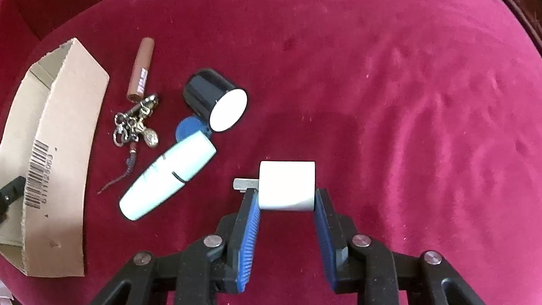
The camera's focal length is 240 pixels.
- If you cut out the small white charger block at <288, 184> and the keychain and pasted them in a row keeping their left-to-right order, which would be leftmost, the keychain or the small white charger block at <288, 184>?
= the keychain
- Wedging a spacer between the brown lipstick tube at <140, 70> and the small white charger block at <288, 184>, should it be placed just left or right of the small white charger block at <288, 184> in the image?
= left
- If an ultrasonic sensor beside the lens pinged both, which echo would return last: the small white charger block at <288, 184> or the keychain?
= the keychain
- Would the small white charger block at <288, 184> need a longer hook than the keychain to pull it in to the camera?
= no
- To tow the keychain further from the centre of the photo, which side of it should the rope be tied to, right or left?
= left
